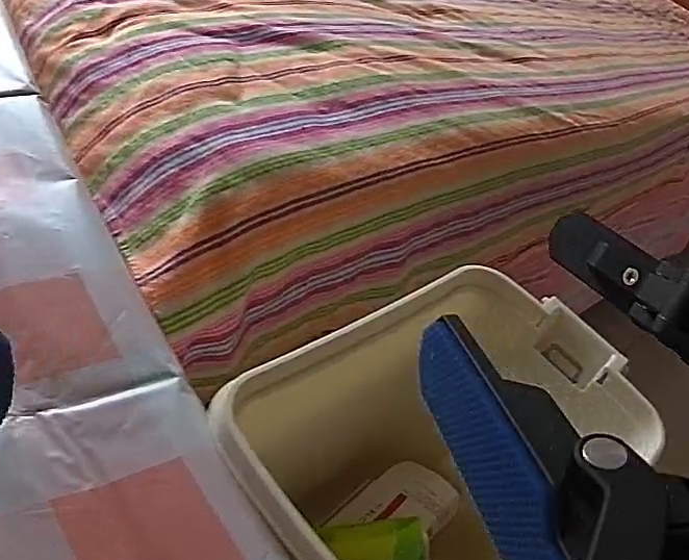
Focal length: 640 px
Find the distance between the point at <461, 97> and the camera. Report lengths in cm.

About 58.5 cm.

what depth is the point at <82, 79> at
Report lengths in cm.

45.8 cm.

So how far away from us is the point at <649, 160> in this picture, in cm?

Roughly 80.3 cm.

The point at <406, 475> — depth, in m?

The camera is 0.461 m from the point at <406, 475>.

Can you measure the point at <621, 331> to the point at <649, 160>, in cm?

Best guess: 59.8 cm.

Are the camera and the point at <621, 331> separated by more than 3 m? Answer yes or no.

No

